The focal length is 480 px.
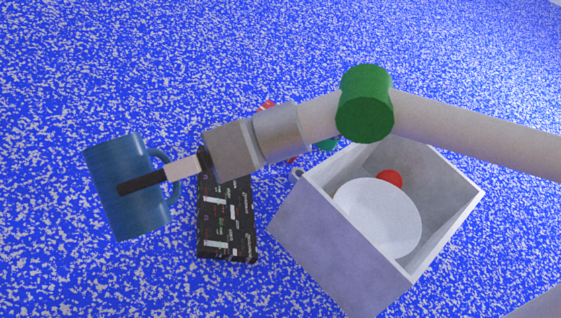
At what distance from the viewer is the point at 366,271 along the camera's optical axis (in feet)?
2.74

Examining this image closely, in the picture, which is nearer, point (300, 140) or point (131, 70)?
point (300, 140)

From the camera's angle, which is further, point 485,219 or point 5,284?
point 485,219

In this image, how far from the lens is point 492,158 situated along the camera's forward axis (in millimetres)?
480

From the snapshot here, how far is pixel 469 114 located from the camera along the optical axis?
18.95 inches

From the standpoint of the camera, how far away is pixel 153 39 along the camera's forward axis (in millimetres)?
1224

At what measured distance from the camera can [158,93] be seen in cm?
109.7

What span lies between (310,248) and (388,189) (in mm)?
233

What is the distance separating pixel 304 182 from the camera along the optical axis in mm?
854

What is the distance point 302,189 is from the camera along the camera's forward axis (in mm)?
863

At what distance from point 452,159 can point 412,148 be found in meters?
0.37

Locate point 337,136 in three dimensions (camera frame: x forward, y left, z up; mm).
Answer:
(1173, -137, 54)

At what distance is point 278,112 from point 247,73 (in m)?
0.81

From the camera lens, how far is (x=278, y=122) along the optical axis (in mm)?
502

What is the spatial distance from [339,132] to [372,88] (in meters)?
0.06

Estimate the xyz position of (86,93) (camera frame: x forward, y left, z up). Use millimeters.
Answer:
(1009, 404, 138)

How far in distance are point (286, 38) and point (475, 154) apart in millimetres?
1096

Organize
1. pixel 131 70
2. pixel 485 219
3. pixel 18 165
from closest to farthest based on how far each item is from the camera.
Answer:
pixel 18 165 < pixel 131 70 < pixel 485 219

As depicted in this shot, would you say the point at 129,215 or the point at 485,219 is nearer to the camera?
the point at 129,215

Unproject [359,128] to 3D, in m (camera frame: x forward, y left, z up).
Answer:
(0.497, -0.081, 0.032)

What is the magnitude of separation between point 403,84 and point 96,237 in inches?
45.21

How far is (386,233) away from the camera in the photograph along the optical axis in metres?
0.97

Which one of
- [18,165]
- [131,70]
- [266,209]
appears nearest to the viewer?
[18,165]
